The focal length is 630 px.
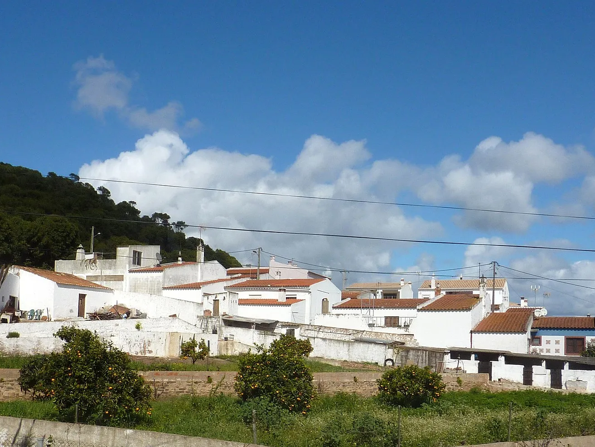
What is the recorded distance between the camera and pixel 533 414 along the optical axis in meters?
21.2

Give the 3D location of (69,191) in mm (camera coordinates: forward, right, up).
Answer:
(67796, -24767, 3489)

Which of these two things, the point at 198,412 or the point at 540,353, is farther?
the point at 540,353

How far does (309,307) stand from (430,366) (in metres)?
11.5

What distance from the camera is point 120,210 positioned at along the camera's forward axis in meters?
73.7

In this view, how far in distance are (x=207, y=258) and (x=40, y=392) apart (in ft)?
186

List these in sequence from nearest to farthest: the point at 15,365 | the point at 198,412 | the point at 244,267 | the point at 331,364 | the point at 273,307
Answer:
the point at 198,412 → the point at 15,365 → the point at 331,364 → the point at 273,307 → the point at 244,267

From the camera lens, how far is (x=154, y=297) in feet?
129

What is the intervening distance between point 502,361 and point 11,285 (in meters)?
26.6

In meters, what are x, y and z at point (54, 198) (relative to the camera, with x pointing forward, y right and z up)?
(62.83, -24.48, 2.51)

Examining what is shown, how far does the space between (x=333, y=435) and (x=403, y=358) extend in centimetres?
1879

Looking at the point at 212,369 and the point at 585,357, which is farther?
the point at 585,357

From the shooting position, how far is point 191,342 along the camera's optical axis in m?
28.7

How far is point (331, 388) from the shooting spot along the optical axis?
83.0 ft

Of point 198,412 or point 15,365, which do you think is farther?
point 15,365

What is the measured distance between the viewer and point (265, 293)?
42602 millimetres

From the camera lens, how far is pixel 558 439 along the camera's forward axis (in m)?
15.4

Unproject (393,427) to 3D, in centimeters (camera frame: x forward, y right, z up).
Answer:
(1638, 245, -524)

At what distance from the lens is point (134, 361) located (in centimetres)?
2641

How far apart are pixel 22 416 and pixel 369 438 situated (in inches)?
374

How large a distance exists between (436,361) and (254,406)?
15.3 metres

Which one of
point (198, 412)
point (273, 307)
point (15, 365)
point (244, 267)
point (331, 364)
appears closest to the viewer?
point (198, 412)

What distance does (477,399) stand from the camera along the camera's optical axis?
25.7 m
